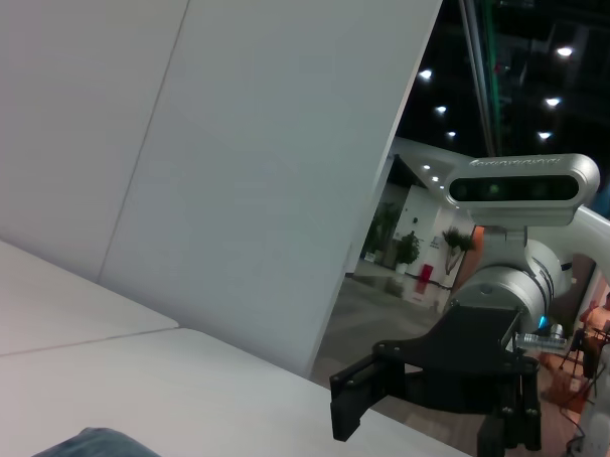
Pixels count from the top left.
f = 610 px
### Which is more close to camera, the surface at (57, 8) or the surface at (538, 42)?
The surface at (57, 8).

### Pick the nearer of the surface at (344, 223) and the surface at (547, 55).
The surface at (344, 223).

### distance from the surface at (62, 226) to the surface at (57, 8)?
1.2 feet.

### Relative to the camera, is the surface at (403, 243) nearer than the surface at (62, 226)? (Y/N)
N.

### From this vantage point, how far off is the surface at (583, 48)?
14.1 feet.

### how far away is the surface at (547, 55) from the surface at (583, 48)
0.9 feet.

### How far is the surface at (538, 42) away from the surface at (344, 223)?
13.4 feet.

